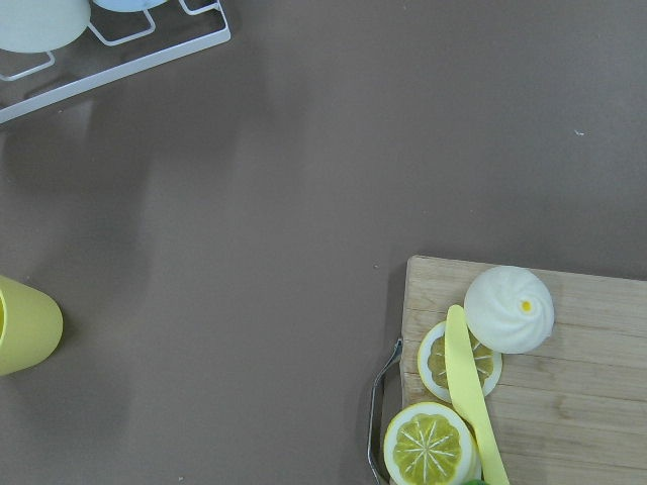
> Distance, the point at (x=174, y=245) to the point at (x=491, y=381) in inches? No need to be exact. Digits only.
10
> i need the depth for the point at (x=145, y=370)
Measure in inches. No need to be exact. Digits only.
14
> Estimate the distance between the camera and the point at (x=383, y=121). Measure in inches. No need to be exact. Digits only.
15
> Compute the norm of the vector from the point at (x=278, y=285) to the point at (x=383, y=121). Measure in inches. No need to be exact. Digits only.
6
